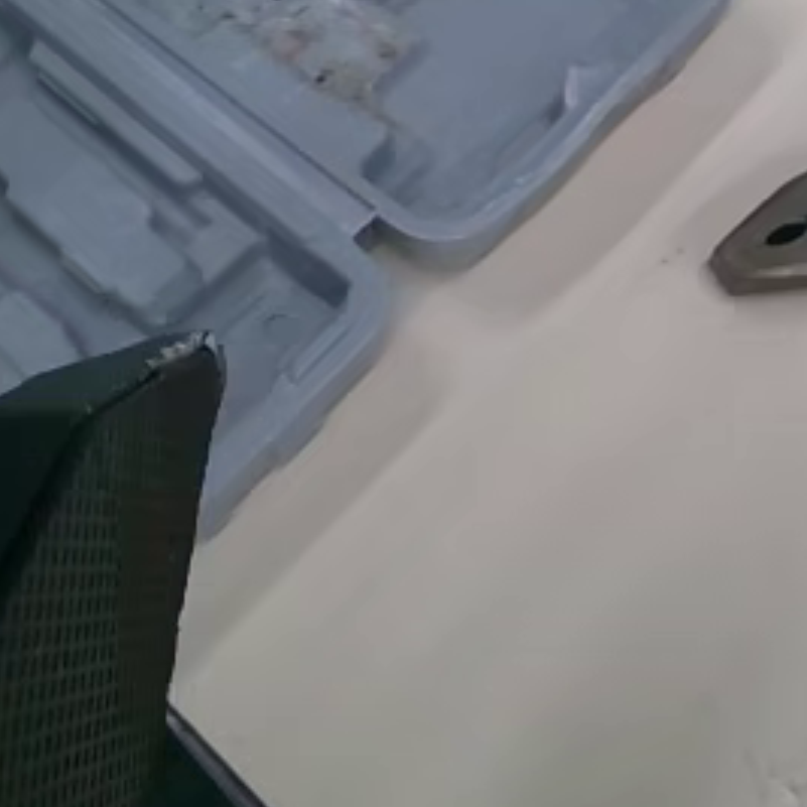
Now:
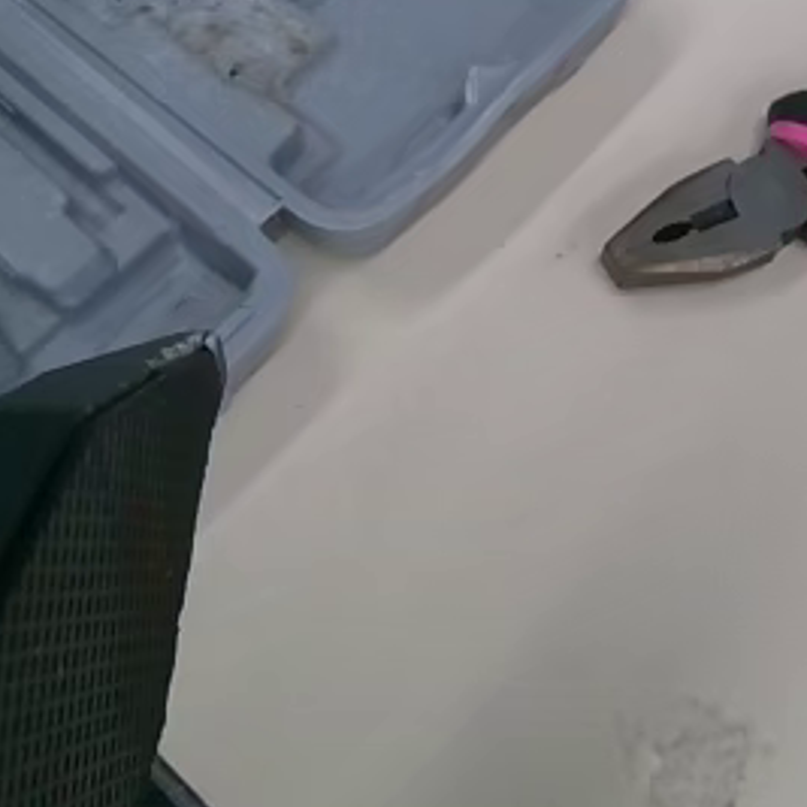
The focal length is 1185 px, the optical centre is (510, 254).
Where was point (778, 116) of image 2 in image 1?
out of view
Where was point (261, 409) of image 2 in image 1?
[357, 427]
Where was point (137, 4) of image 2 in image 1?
[220, 11]
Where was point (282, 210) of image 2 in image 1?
[376, 219]
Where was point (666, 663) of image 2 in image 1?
[800, 698]
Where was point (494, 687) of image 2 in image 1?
[614, 725]
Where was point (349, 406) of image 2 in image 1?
[450, 424]
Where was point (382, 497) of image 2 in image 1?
[488, 520]
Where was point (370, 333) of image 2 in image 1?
[470, 347]
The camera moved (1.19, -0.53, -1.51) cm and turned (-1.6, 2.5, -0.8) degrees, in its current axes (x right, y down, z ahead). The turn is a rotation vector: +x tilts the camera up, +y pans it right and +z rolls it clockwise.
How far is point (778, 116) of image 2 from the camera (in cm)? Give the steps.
Same point in image 1: out of view, so can't triangulate
Depth ≈ 29.3 cm
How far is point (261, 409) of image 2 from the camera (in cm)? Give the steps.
Same point in image 1: (357, 427)
Lens distortion: small
Corrected for the turn = (357, 427) rotated by (1.6, -2.5, 0.8) degrees = (303, 392)
Parallax in x = 303 − 261 = 42 px
Pixels from centre = 303 − 510 = -207 px
Depth = (focal length × move right − pixels from centre × move ahead) ÷ parallax = (1185 × 1.19 − (-207) × (-1.51)) ÷ 42 = (1410.15 − 312.57) ÷ 42 = 1097.58 ÷ 42 = 26.1 cm
